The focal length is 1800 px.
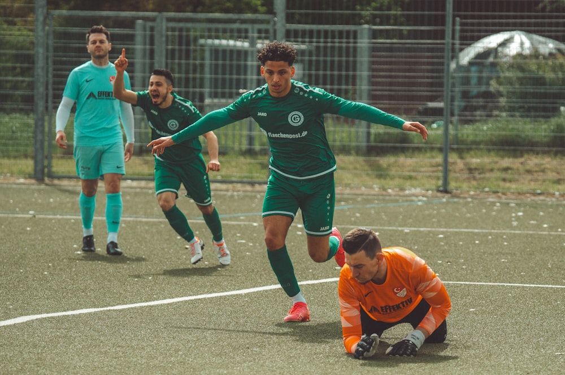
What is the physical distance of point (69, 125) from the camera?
104ft

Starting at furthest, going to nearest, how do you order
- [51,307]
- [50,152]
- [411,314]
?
[50,152], [51,307], [411,314]

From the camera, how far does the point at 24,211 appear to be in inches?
932

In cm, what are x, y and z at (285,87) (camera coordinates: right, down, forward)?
(2, -69, 1252)

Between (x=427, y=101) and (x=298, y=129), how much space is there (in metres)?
18.0

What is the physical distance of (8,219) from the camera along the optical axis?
22047mm

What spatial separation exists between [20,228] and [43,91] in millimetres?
10228

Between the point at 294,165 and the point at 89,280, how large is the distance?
115 inches

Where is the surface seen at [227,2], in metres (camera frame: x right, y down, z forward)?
(-1.46, -4.94, 48.03)

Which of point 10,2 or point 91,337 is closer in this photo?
point 91,337

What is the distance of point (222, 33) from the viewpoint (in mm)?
30828

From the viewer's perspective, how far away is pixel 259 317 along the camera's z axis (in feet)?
40.8

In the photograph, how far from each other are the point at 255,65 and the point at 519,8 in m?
4.61

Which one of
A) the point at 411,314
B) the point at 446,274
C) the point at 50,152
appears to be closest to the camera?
the point at 411,314

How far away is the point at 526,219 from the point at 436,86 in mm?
7307

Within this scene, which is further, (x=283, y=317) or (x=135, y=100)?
(x=135, y=100)

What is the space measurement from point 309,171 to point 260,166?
18620mm

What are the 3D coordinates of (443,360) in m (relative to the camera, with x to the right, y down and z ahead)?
(0.91, 0.97, 10.09)

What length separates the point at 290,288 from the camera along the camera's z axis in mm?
12578

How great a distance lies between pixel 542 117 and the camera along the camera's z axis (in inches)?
1190

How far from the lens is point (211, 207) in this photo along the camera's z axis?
17.3 meters

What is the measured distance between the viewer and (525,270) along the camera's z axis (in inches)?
640
